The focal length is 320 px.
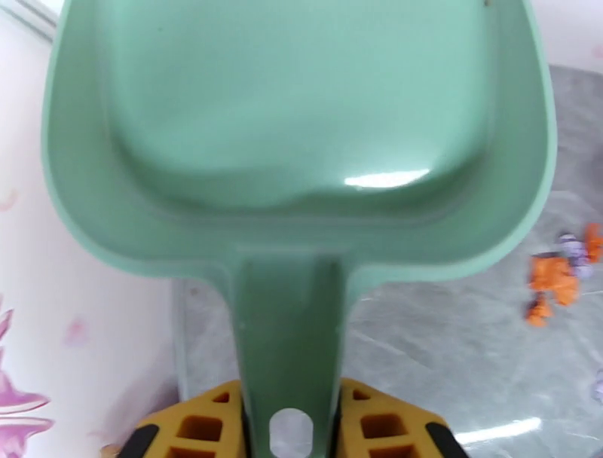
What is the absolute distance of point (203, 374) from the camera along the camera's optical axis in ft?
1.494

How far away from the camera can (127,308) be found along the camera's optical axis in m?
0.447

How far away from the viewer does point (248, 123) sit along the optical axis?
91 millimetres

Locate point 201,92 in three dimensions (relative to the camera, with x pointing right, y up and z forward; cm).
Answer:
(-2.9, 4.5, 8.9)

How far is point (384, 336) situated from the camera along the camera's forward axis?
0.385 m

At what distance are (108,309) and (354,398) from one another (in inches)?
17.75

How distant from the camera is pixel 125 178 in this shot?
9.1 centimetres

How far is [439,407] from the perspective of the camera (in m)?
0.339

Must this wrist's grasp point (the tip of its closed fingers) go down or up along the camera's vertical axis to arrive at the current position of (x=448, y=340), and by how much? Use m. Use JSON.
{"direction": "down", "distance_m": 0.086}

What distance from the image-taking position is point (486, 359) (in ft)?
1.091

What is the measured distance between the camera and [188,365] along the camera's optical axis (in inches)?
18.38

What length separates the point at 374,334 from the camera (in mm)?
390

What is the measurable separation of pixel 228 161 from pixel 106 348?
17.53 inches

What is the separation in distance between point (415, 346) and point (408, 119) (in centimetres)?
35.5

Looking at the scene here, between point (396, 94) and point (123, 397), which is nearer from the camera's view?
point (396, 94)

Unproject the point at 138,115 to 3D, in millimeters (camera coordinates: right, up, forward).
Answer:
(-52, 40, 90)

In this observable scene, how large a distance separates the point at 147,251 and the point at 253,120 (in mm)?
49

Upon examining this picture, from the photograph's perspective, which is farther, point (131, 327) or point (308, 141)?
point (131, 327)

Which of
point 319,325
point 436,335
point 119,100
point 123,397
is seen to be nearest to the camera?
point 319,325

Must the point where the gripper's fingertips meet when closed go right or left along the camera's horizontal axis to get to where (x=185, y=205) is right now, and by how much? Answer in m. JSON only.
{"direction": "left", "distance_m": 0.036}

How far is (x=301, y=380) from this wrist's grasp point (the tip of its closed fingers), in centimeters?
2.6

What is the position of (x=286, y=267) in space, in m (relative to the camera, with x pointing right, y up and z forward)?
(-0.002, -0.006, 0.065)

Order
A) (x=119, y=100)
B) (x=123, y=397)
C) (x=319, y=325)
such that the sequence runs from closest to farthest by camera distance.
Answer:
1. (x=319, y=325)
2. (x=119, y=100)
3. (x=123, y=397)

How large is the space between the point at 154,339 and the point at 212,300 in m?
0.142

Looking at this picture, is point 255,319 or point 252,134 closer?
point 255,319

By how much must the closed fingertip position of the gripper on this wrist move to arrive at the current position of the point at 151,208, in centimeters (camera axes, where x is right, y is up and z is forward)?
(-4.7, 5.7, 0.3)

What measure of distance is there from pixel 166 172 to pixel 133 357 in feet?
1.530
